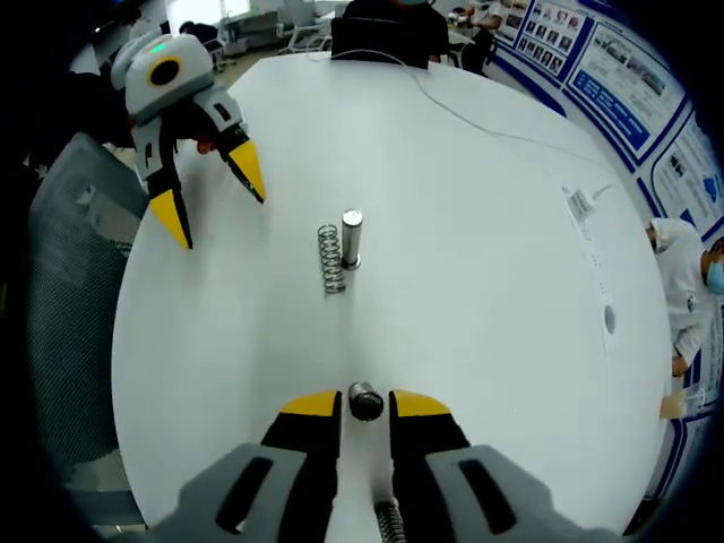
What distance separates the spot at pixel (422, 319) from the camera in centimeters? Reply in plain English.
17.2cm from the camera.
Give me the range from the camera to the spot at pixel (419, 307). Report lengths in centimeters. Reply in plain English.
The spot at pixel (419, 307) sits about 17.5cm away.
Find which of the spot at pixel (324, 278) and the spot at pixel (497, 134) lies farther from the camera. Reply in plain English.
Probably the spot at pixel (497, 134).
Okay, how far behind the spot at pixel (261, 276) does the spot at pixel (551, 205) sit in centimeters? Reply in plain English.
Close to 7.2cm.
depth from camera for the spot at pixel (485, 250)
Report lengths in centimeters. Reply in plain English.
Around 20.1cm.
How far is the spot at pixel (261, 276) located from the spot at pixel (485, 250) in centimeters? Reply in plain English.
Roughly 19.5cm.
